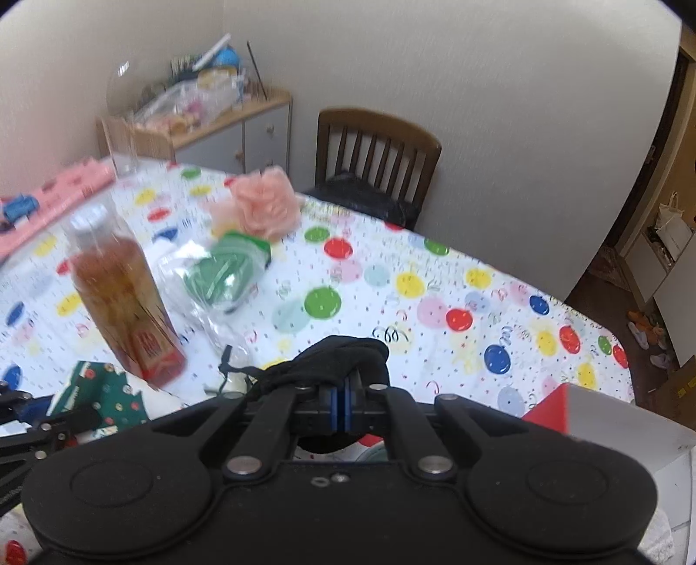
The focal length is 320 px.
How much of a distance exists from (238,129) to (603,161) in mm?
1182

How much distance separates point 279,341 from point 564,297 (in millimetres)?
1291

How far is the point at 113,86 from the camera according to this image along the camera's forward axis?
559 millimetres

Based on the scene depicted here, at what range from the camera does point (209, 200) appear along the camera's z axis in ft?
1.693

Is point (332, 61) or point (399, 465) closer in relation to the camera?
point (399, 465)

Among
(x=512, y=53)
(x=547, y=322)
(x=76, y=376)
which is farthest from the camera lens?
(x=512, y=53)

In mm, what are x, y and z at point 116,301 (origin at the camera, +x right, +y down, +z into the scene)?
(-165, 4, 197)

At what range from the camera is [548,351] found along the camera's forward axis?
14.58 inches

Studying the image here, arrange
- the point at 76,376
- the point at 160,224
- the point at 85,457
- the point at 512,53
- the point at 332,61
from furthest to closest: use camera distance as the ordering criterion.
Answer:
the point at 332,61
the point at 512,53
the point at 160,224
the point at 76,376
the point at 85,457

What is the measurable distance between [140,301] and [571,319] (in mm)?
558

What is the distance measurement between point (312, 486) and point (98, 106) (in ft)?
3.450

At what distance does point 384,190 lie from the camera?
3.677 feet

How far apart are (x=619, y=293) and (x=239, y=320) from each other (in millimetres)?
2643

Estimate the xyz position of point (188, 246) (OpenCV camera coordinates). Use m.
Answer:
(-0.182, -0.059, 0.351)

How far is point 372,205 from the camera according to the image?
1012 mm

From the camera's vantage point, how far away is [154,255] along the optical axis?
1.342ft

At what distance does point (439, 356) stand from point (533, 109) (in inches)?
36.19

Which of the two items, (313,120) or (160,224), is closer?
(160,224)

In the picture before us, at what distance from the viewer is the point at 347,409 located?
0.103 metres

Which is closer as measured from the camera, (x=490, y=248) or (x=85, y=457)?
(x=85, y=457)

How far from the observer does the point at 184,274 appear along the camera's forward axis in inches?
13.31

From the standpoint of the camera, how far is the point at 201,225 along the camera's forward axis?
466 mm

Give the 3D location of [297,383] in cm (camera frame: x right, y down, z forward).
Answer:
(-1.6, 3.2, 11.5)
